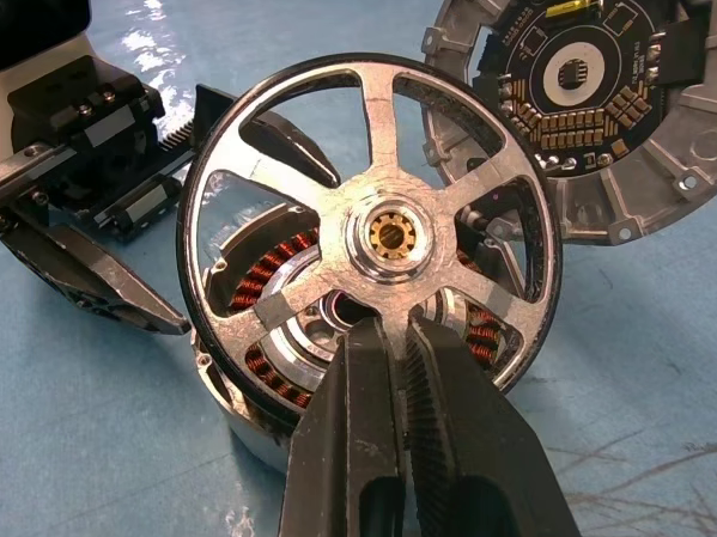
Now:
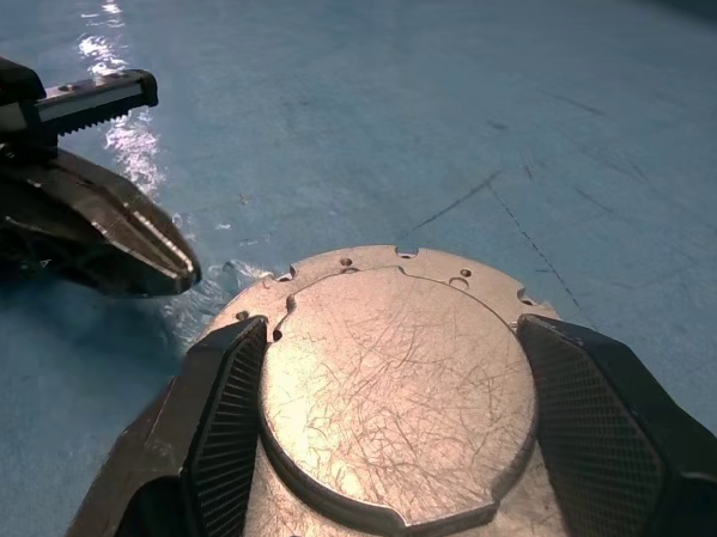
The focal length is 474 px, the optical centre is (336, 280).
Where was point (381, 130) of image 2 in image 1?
hidden
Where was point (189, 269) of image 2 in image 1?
moved
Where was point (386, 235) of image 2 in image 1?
hidden
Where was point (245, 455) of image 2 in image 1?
on the gripper
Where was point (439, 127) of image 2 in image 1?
hidden
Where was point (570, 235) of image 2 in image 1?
hidden
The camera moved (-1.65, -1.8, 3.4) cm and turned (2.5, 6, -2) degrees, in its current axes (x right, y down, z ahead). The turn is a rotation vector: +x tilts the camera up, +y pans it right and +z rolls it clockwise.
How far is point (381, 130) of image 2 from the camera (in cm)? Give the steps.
Same point in image 1: hidden, so can't triangulate
Depth ≈ 24.8 cm
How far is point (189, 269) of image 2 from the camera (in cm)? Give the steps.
Same point in image 1: it moved, so can't triangulate
Depth ≈ 12.1 cm
